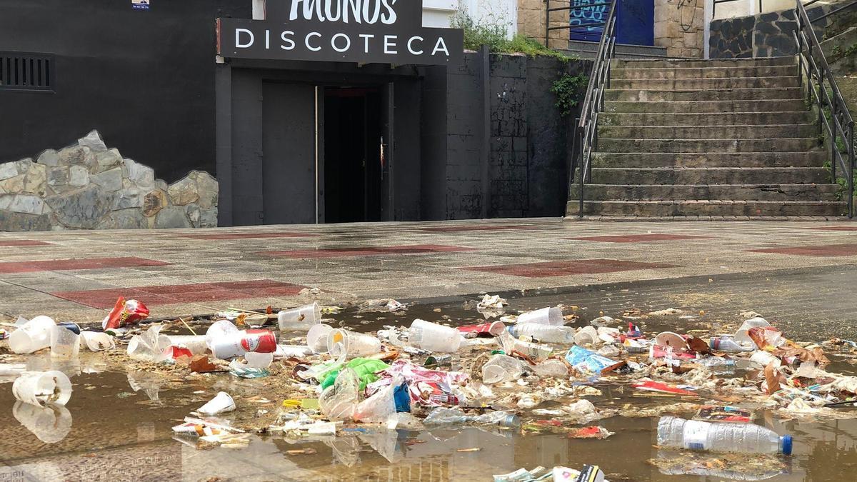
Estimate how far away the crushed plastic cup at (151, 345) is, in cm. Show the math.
Edge pixels: (128, 343), (171, 343)
Actual size ≈ 17.2 cm
Apparent size = 171 - 128 = 43 px
Focal length ≈ 1000 px
Distance = focal length × actual size / apparent size = 1000 × 17.2 / 43 = 400.0 cm
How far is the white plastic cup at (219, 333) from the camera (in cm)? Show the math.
Edge pixels: (205, 344), (235, 325)
Actual size ≈ 14.4 cm
Apparent size = √((235 - 205)² + (344 - 325)²) = 36 px
Distance = focal length × actual size / apparent size = 1000 × 14.4 / 36 = 400.0 cm
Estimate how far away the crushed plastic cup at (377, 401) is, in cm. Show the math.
Edge pixels: (353, 415), (396, 386)
Actual size ≈ 15.1 cm
Apparent size = √((396 - 353)² + (415 - 386)²) = 52 px
Distance = focal length × actual size / apparent size = 1000 × 15.1 / 52 = 290.4 cm
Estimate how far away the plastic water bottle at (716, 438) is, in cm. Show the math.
Edge pixels: (656, 430), (792, 443)
Actual size ≈ 35.6 cm
Apparent size = √((792 - 656)² + (443 - 430)²) = 137 px
Distance = focal length × actual size / apparent size = 1000 × 35.6 / 137 = 259.9 cm
